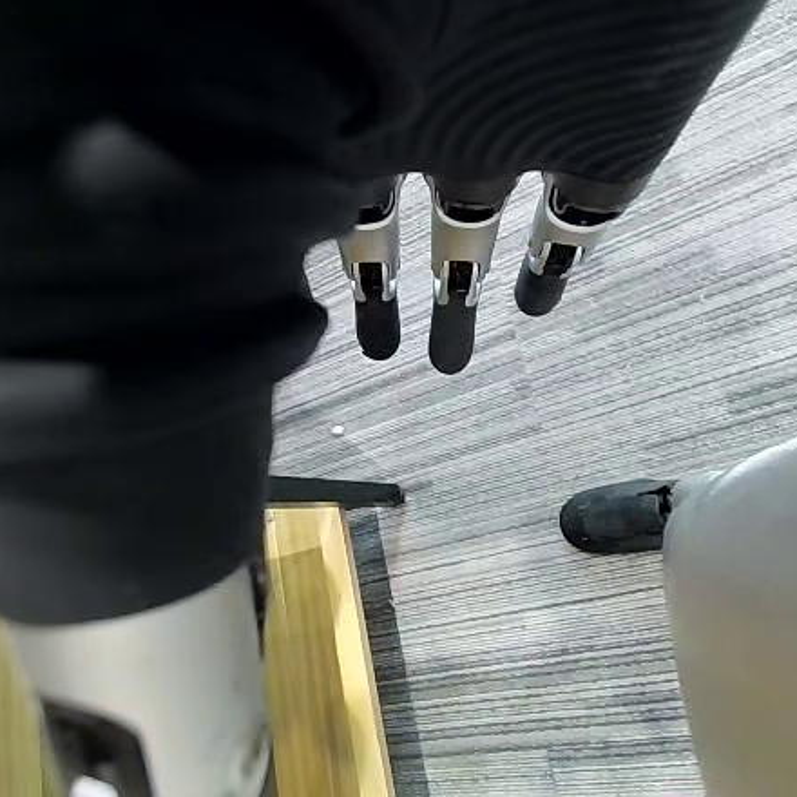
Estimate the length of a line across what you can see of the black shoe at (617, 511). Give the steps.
Actual span ≈ 6.4 cm
Edge pixels: (617, 484), (617, 553)
Apparent span = 553 − 484 = 69 px
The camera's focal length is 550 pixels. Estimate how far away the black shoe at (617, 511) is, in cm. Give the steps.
Depth = focal length × actual span ÷ apparent span = 550 × 6.4 ÷ 69 = 51.0 cm
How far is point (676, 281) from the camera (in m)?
0.541
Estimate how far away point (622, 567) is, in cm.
52.0
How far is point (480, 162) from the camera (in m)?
0.073
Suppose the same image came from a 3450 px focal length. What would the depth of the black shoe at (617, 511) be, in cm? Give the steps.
Depth = focal length × actual span ÷ apparent span = 3450 × 6.4 ÷ 69 = 320.0 cm
